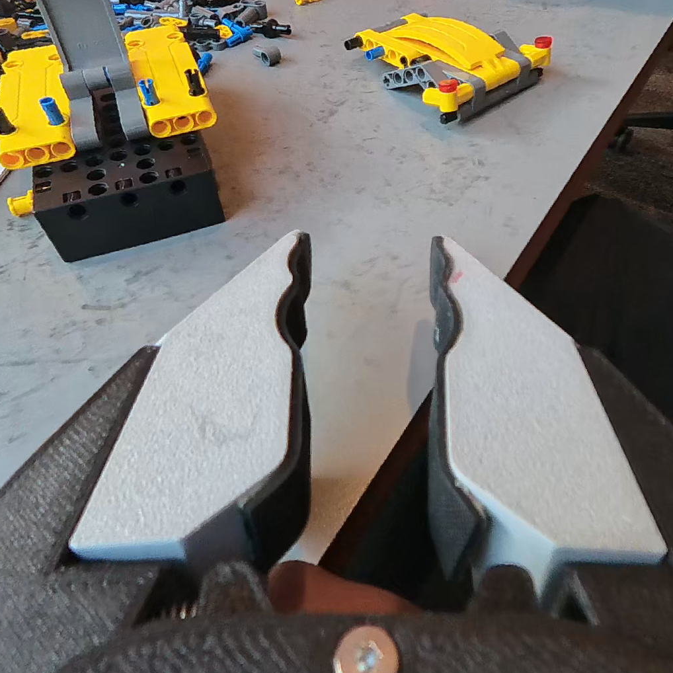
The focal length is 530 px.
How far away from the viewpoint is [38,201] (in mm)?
175

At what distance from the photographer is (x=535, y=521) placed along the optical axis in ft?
0.219

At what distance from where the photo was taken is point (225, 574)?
0.063m

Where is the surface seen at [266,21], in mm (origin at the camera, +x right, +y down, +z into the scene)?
(-37, -174, 279)

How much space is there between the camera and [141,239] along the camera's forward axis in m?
0.193

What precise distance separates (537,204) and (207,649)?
0.186 metres

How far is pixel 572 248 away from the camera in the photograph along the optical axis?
296 millimetres

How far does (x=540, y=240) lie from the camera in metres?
0.195

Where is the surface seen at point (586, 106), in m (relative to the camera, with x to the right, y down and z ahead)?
(0.117, -0.108, 0.231)

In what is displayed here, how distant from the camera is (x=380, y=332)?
0.550ft

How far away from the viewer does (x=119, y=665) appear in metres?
0.054

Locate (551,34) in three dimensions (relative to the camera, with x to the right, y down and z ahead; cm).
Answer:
(12.0, -16.9, 27.3)

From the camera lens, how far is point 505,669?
0.051 m
